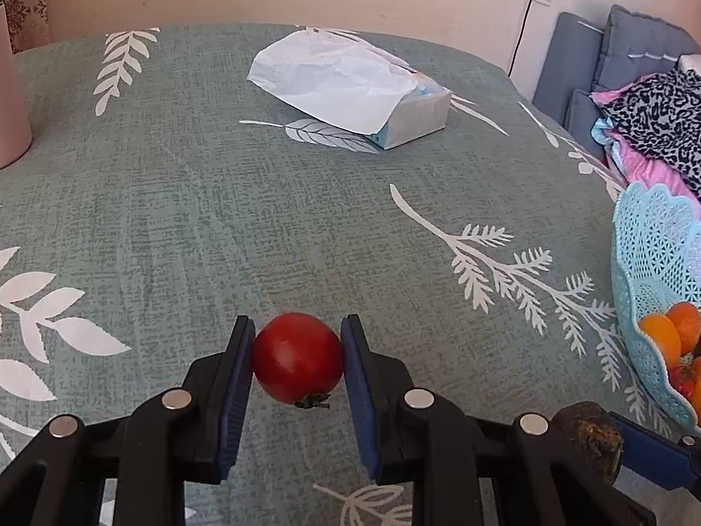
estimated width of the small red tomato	2.9 centimeters
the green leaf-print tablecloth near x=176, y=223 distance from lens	21.4 centimeters
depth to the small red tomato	10.7 centimeters
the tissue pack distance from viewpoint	26.8 centimeters
